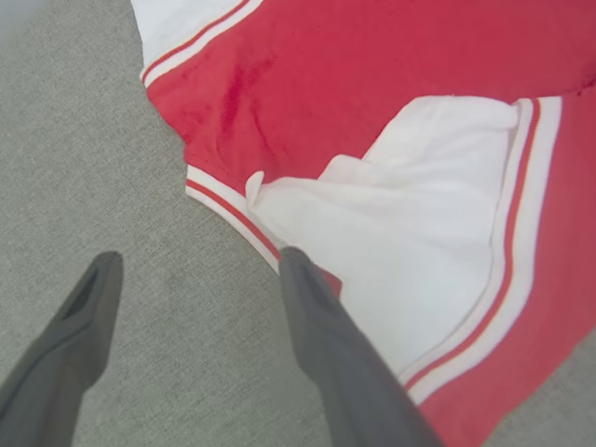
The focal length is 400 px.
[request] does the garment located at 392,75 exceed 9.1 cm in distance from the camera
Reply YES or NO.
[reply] YES
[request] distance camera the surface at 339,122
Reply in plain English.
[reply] From the look of it, the surface at 339,122 is 21.9 cm from the camera.
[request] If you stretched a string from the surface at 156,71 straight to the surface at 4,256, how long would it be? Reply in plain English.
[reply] The distance from the surface at 156,71 to the surface at 4,256 is 15.1 cm.
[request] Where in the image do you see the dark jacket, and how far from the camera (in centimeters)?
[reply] I can't tell, because I don't see any dark jacket.
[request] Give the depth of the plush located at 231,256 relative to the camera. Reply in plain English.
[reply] The camera can't see the plush from here.
